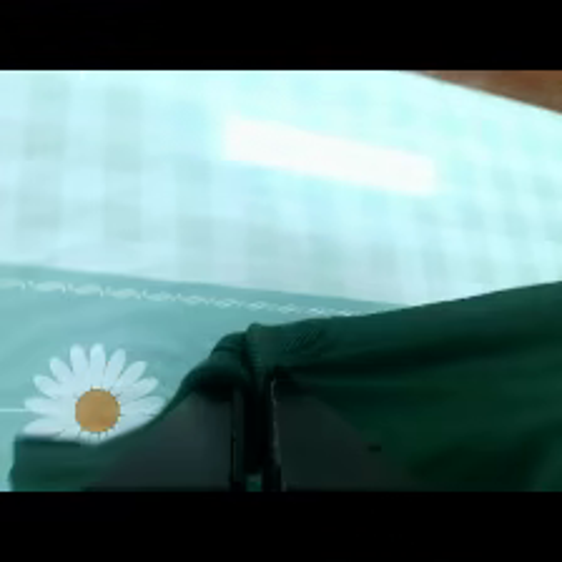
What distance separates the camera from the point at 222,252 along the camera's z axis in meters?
0.635

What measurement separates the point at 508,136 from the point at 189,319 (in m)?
0.590

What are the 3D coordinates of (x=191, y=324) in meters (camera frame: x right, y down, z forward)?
(-0.068, 0.033, 0.589)

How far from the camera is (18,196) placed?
0.575 metres

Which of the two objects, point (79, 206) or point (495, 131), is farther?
point (495, 131)

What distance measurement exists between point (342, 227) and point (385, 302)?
10.2 cm

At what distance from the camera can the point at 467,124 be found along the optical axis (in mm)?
872

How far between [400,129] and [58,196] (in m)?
0.463

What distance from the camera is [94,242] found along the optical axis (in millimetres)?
584

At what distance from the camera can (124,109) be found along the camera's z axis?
2.175ft

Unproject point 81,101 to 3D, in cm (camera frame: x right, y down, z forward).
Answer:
(-19.4, -20.3, 64.7)

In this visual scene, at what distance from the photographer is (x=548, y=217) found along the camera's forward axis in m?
0.860

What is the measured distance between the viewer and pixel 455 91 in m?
0.889

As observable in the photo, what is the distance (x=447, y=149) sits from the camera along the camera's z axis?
2.738ft

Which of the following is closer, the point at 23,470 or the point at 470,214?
the point at 23,470

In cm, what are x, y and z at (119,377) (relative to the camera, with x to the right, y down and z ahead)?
(-12.8, 7.8, 54.2)

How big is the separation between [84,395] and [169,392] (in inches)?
2.98

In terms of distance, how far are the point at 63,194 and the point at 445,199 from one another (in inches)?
18.93

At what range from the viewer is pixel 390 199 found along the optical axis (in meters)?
0.757

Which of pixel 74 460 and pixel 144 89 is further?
pixel 144 89

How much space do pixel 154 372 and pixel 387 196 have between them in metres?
0.378
